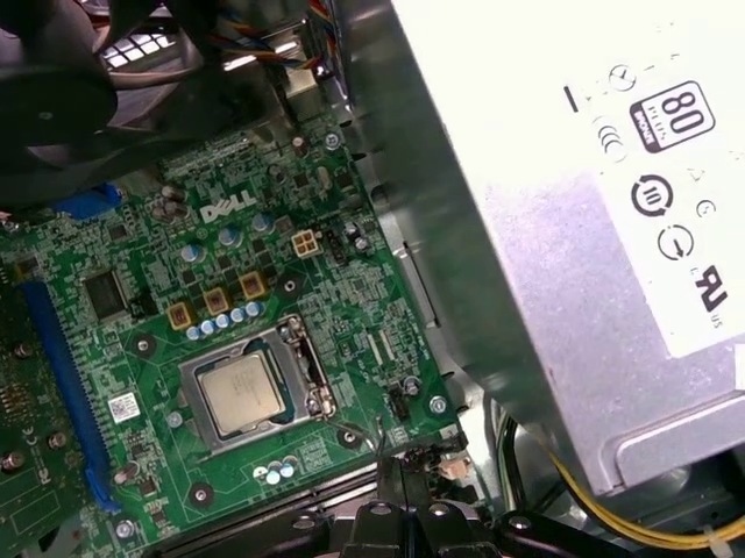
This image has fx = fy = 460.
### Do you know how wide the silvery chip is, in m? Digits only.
0.032

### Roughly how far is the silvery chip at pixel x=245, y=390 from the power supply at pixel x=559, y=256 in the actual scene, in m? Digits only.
0.171

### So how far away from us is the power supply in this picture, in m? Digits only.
0.073

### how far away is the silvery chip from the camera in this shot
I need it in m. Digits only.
0.210

